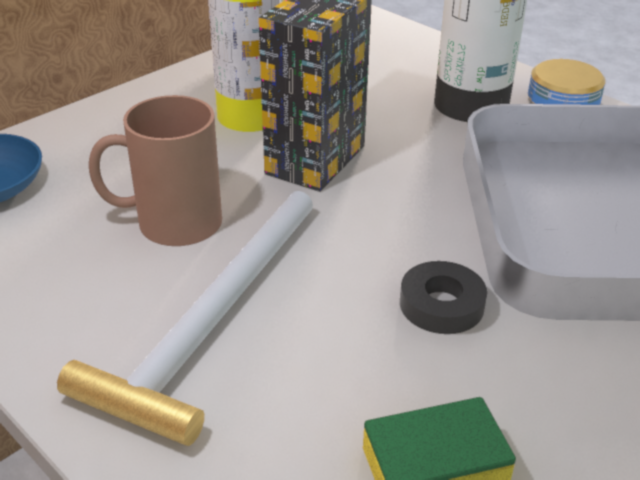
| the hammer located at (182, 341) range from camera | 643 mm. |
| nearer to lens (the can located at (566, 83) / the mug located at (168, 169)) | The mug. |
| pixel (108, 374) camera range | 613 mm. |
